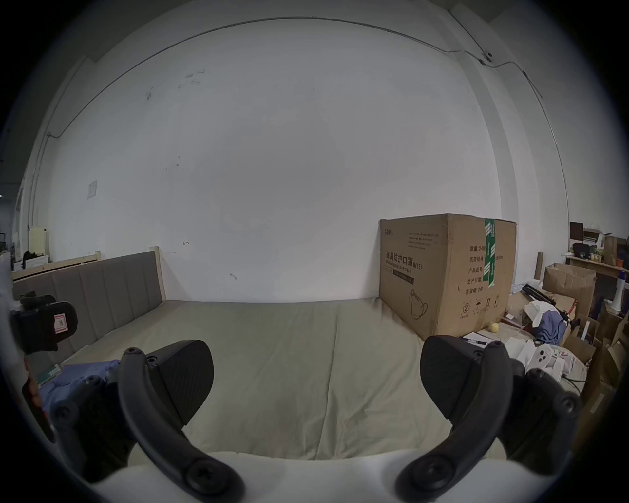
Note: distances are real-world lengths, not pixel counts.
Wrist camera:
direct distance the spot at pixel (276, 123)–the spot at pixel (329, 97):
16.9 inches
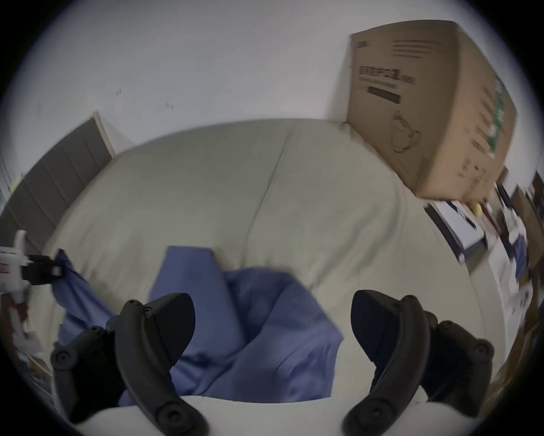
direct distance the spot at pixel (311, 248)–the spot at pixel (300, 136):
19.0 inches
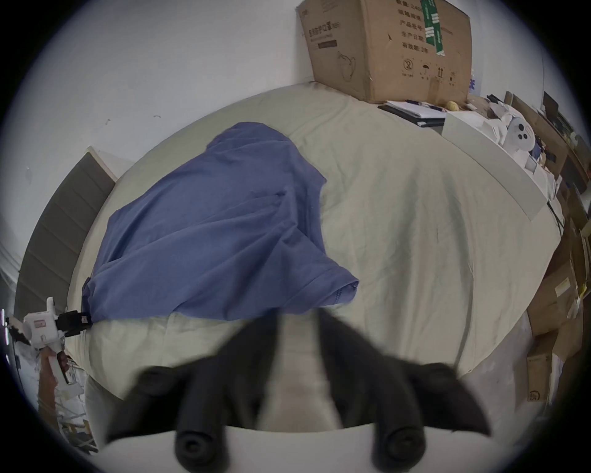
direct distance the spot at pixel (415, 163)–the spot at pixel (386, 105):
12.4 inches
